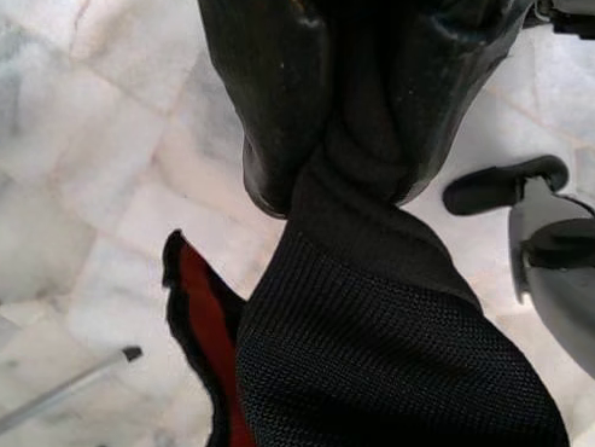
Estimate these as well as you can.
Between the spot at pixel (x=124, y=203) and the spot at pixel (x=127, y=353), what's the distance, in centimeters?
31.0 centimeters
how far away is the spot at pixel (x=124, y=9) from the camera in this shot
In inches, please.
29.4 inches
